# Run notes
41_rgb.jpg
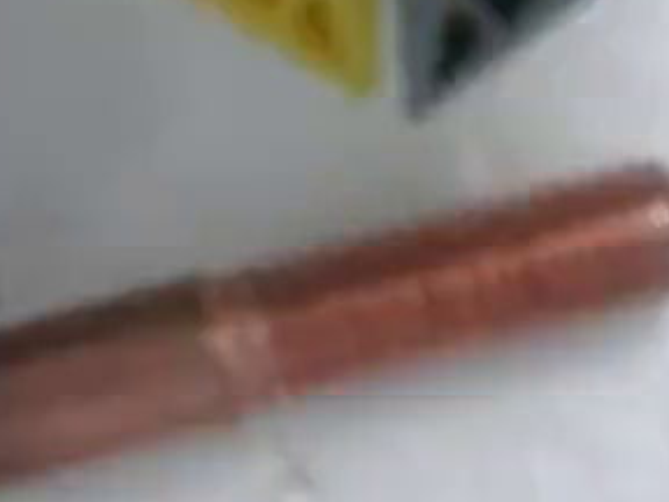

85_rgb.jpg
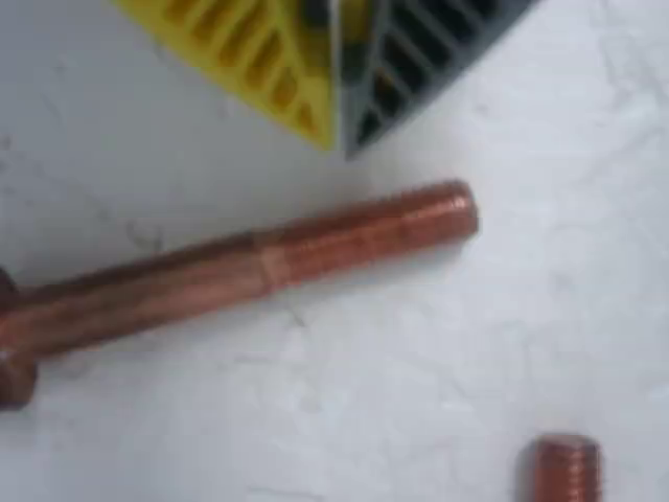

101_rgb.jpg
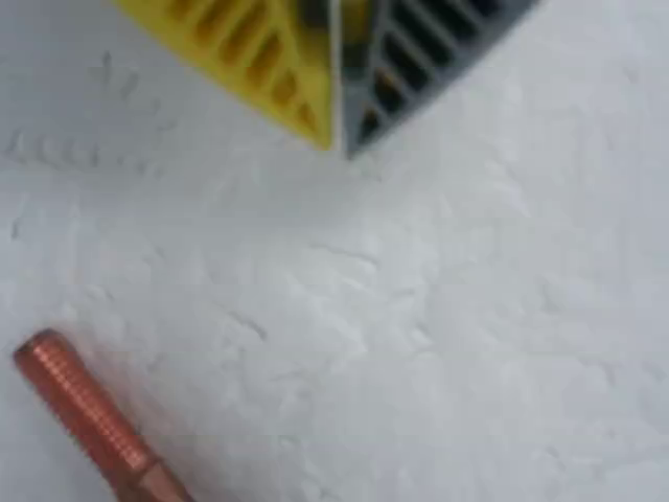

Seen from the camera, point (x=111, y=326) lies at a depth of 14.1 cm.
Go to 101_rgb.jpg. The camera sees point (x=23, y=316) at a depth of 14.0 cm.
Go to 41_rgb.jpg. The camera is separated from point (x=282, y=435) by 15.0 cm.
